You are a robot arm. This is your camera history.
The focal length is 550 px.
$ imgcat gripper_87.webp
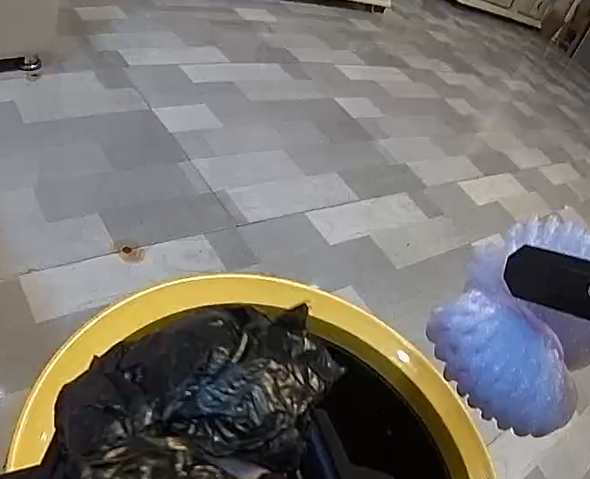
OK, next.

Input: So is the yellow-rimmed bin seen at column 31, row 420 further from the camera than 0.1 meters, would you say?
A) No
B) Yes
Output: B
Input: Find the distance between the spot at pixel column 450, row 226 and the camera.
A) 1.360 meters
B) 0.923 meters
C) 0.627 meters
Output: A
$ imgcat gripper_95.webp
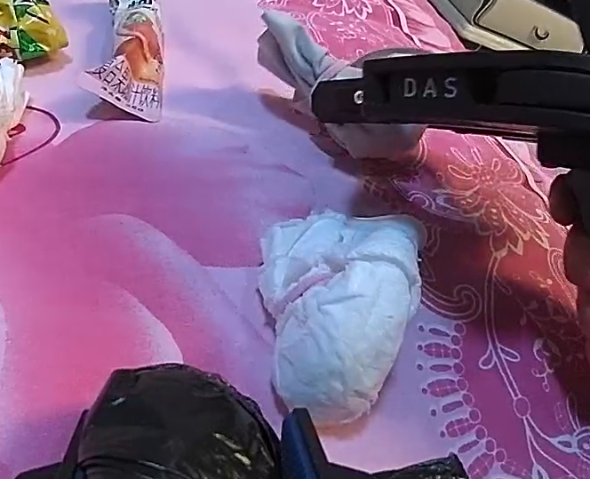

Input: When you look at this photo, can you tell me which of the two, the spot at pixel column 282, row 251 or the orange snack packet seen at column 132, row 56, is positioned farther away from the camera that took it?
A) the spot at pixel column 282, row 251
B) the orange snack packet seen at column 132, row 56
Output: B
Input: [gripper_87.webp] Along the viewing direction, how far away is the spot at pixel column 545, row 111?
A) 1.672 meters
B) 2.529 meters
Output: B
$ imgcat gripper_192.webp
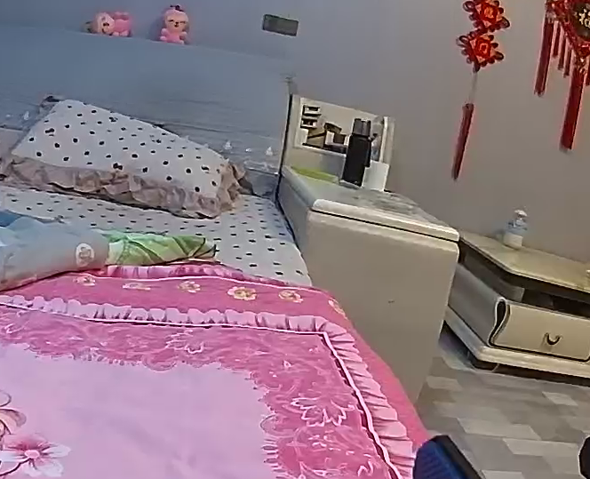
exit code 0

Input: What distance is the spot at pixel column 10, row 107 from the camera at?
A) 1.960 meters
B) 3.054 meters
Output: A
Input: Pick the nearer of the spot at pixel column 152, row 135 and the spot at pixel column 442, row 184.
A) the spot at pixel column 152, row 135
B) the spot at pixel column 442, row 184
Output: A
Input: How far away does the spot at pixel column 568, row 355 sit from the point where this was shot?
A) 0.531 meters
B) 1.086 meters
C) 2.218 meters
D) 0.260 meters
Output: C
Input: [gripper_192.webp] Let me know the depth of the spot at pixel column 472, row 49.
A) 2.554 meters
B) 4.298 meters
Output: A
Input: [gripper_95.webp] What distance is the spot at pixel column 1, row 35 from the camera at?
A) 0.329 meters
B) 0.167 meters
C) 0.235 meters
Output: C
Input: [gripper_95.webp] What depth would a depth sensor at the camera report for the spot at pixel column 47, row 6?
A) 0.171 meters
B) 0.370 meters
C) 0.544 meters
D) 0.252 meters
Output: D
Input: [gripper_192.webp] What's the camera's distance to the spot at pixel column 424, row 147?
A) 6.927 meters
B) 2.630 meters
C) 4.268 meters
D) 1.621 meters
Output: B
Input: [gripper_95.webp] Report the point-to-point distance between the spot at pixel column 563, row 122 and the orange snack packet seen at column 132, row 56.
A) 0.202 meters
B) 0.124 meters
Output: A
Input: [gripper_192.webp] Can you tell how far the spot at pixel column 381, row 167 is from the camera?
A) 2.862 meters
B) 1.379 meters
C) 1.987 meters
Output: C
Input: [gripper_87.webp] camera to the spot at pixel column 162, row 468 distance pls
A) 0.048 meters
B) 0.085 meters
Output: B
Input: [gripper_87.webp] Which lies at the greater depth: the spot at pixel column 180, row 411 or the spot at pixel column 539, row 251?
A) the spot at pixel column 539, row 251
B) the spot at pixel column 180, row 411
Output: A
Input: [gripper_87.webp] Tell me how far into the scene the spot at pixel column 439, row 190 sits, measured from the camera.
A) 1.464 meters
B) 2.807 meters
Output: A
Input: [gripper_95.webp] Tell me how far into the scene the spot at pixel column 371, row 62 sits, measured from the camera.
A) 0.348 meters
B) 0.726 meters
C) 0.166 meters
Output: C
